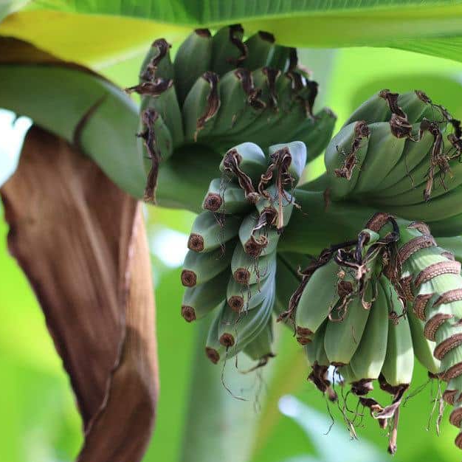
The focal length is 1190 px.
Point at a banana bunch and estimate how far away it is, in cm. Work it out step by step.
Position in the image: (243, 250)
Edges: (218, 361), (260, 148)
Apparent size = √((260 - 218)² + (361 - 148)²) = 217 px
Real size ≈ 19.9 cm
Depth = focal length · real size / apparent size = 1190 · 19.9 / 217 = 109.1 cm
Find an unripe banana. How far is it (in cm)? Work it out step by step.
Position in the image: (398, 344)
Edges: (390, 283), (400, 385)
Apparent size = √((400 - 390)² + (385 - 283)²) = 102 px
Real size ≈ 9.5 cm
Depth = focal length · real size / apparent size = 1190 · 9.5 / 102 = 110.8 cm
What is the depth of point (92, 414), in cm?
134.7
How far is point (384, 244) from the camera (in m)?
1.050
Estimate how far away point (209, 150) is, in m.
1.271
